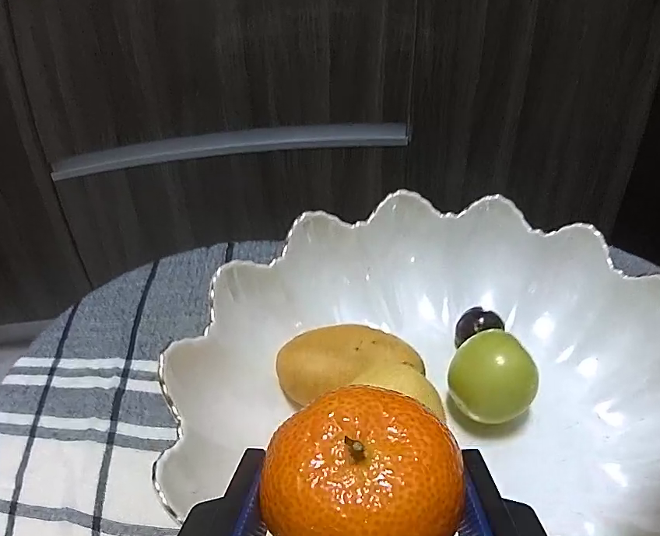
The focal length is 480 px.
distance camera the spot at (404, 134)
Round it.
71 cm

Compare the depth of the spot at (32, 516) and the spot at (488, 168); which is closer to the camera?
The spot at (32, 516)

Identify whichever of the spot at (632, 387) and the spot at (212, 515) lies farther from the camera.
The spot at (632, 387)

Depth reading at the spot at (355, 341)? Round it.
24 cm

